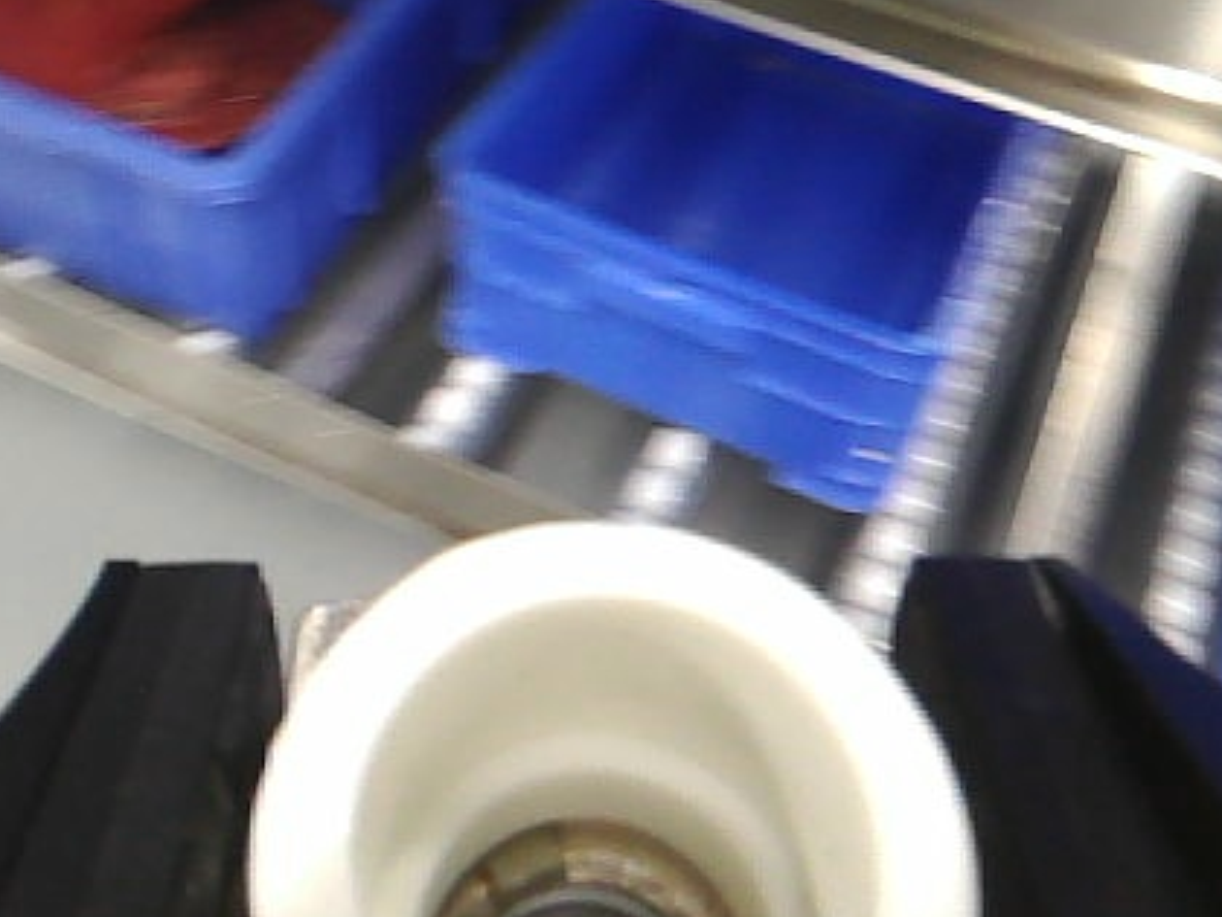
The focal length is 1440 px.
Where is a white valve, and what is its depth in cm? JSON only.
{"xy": [597, 772], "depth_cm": 12.2}
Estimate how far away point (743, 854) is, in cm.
11.6
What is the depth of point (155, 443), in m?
1.049
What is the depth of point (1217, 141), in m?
0.459
